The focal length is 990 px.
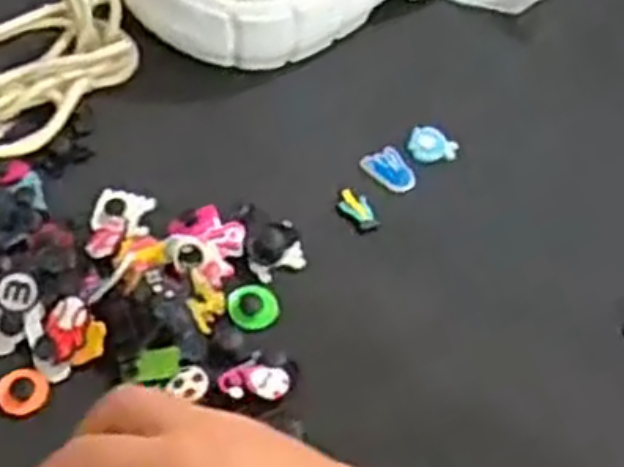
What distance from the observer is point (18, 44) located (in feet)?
1.900

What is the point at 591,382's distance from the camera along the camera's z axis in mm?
507

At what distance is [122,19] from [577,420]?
0.335 m

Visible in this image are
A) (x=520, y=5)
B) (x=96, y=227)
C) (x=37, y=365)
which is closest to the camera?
(x=37, y=365)

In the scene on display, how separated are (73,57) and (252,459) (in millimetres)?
302

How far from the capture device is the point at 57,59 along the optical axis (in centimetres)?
56.0

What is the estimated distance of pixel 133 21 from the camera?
57.9 centimetres

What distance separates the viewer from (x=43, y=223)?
1.623 ft

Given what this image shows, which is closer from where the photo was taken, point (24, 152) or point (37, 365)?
point (37, 365)

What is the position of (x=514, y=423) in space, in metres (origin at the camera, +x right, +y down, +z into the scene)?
(0.103, 0.097, 0.524)

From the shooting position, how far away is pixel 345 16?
0.595 meters

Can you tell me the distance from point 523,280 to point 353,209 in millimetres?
99

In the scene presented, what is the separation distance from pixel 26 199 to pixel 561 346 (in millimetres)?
288

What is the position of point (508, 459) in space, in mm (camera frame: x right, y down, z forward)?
(100, 115, 523)

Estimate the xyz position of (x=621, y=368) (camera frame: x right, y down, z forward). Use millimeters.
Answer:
(150, 65, 500)

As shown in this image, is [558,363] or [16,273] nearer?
[16,273]

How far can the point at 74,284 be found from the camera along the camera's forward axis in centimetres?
46.9

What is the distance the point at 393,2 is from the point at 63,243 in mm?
279

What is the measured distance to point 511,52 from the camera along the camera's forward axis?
0.643 meters

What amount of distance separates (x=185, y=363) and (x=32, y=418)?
72mm

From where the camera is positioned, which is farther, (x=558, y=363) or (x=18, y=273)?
(x=558, y=363)

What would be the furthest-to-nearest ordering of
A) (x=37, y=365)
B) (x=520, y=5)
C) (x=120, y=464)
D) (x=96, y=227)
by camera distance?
(x=520, y=5) → (x=96, y=227) → (x=37, y=365) → (x=120, y=464)

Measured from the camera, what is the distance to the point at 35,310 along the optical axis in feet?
1.506
